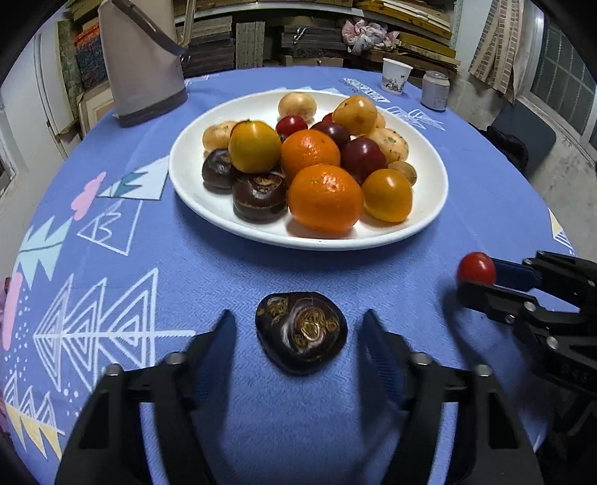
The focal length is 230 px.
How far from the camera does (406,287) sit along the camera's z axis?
0.14 metres

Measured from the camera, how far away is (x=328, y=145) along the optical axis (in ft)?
0.50

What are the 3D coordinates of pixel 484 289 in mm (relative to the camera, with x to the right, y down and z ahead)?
(105, 20, 98)

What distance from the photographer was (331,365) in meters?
0.12

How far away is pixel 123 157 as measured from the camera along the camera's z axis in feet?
0.76

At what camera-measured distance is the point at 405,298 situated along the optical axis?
0.14 metres

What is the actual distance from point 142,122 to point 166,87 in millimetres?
79

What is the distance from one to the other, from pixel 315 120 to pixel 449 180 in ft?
0.59

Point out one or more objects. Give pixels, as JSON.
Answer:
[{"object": "tall beige jug", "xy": [142, 63]}]

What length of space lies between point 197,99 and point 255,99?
7.95 inches

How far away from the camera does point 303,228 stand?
0.16 meters

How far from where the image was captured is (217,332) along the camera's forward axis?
9.6 centimetres

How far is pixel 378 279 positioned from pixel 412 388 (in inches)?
3.49

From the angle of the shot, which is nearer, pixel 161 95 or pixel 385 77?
pixel 161 95

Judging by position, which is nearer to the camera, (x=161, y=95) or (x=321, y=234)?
(x=321, y=234)

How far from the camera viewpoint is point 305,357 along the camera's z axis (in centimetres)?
9.9

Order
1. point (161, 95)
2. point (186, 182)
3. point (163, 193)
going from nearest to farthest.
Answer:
point (186, 182), point (163, 193), point (161, 95)

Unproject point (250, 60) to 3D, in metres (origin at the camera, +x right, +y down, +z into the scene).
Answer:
(-0.280, -1.117, 0.949)
